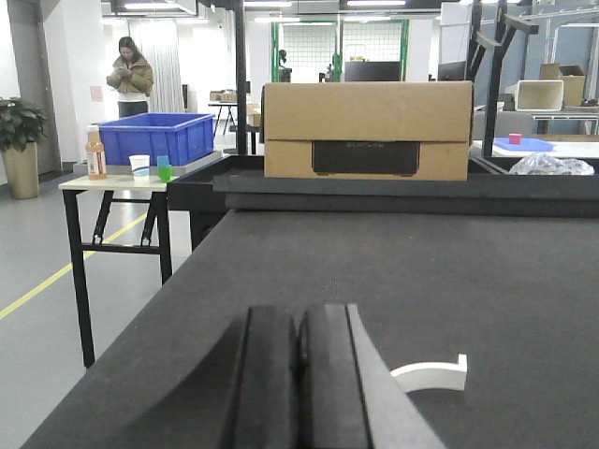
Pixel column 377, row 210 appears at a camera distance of 1066mm.
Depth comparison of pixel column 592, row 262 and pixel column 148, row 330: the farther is pixel column 592, row 262.
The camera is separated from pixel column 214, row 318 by 609mm.
